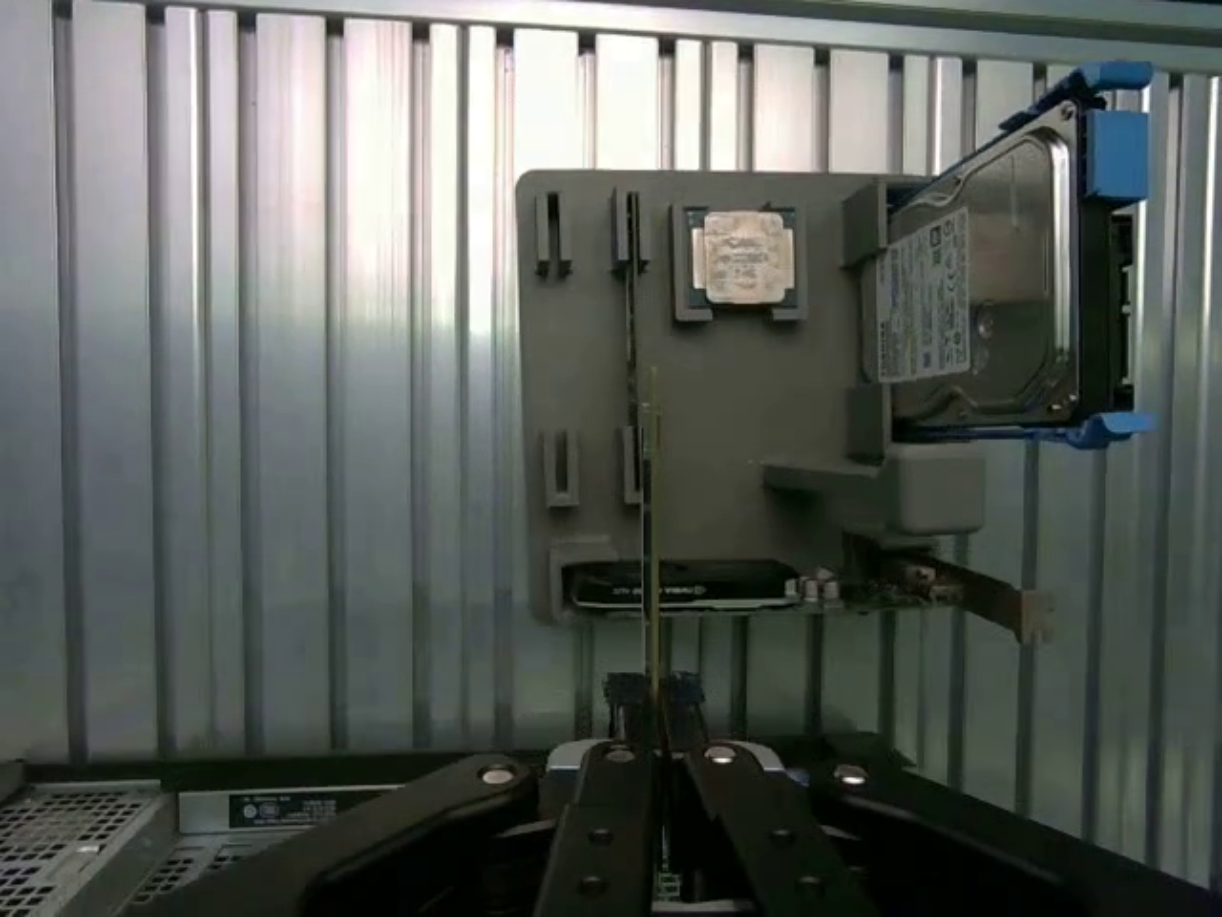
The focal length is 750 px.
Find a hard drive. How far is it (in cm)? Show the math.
Pixel: (978, 325)
Edge pixels: (975, 153), (1001, 425)
Size in pixels = √((1001 − 975)² + (425 − 153)²) = 273 px
Physical size ≈ 10.2 cm
Distance = focal length × physical size ÷ size in pixels = 750 × 10.2 ÷ 273 = 28.0 cm
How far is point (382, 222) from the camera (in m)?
0.356
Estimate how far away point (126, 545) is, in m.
0.345
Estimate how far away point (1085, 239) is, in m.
0.230
